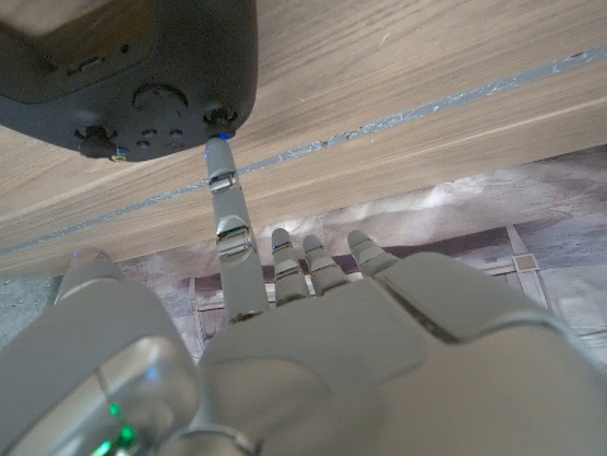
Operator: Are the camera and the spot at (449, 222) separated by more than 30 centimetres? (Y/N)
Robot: Y
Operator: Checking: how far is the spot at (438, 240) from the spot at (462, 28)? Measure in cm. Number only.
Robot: 37.3
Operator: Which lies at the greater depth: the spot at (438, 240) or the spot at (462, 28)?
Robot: spot at (438, 240)
